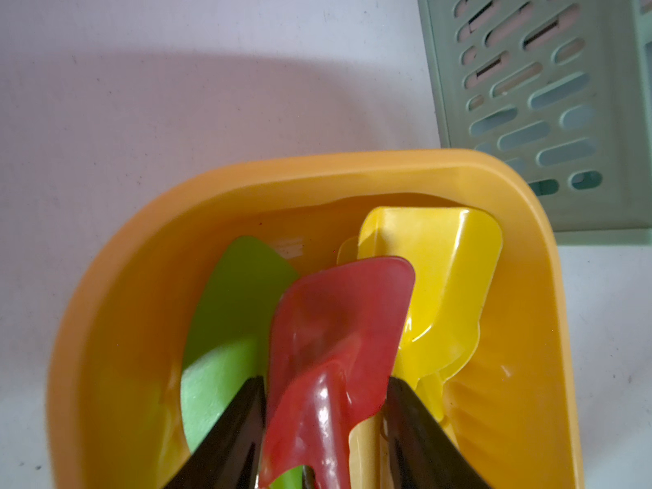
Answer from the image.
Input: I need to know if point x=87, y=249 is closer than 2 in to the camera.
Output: no
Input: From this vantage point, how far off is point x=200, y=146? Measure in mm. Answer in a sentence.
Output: From the viewpoint of this photo, point x=200, y=146 is 123 mm away.
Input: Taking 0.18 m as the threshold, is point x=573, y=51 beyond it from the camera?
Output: no
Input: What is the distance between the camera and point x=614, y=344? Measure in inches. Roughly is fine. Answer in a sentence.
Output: From the lens, point x=614, y=344 is about 10 in away.
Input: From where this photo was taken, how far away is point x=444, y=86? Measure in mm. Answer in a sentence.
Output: The camera is separated from point x=444, y=86 by 164 mm.
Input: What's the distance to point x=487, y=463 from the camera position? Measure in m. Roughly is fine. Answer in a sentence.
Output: Measured from the camera, point x=487, y=463 is 0.15 m away.
